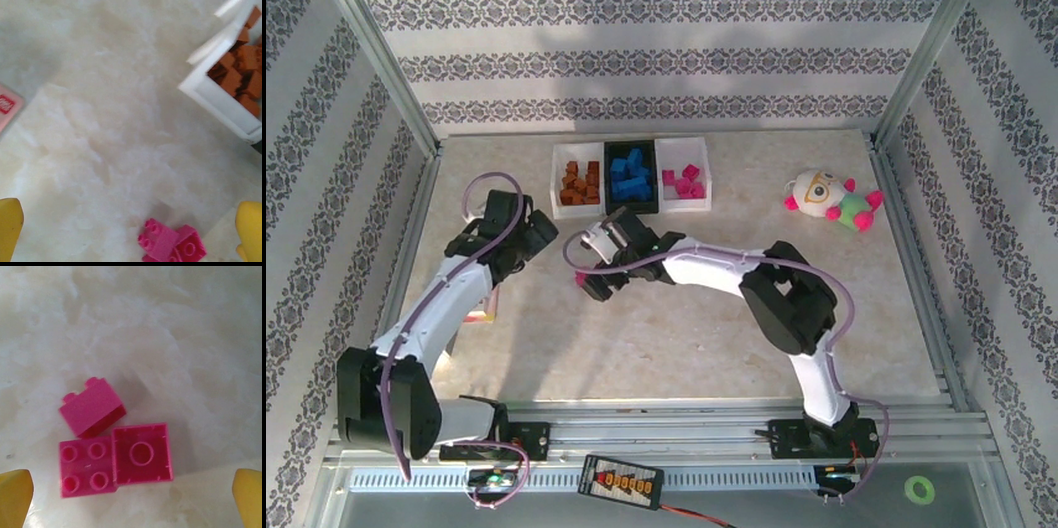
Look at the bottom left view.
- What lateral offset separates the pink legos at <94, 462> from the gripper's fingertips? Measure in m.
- 0.022 m to the left.
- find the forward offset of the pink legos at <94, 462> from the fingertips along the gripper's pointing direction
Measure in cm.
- 2.5 cm.
